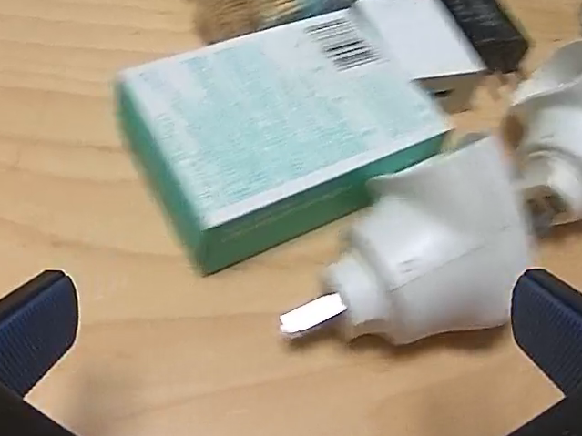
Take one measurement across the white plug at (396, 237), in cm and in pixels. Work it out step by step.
True span ≈ 5.0 cm
Endpoints: (385, 175), (416, 339)
Span in the image = √((416 - 385)² + (339 - 175)²) = 167 px
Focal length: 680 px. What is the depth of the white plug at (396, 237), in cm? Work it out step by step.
Depth = focal length × true span / span in the image = 680 × 5.0 / 167 = 20.4 cm
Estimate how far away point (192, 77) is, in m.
0.231
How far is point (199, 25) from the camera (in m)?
0.295
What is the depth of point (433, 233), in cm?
19.1
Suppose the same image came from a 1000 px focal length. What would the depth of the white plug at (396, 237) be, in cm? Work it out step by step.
Depth = focal length × true span / span in the image = 1000 × 5.0 / 167 = 29.9 cm
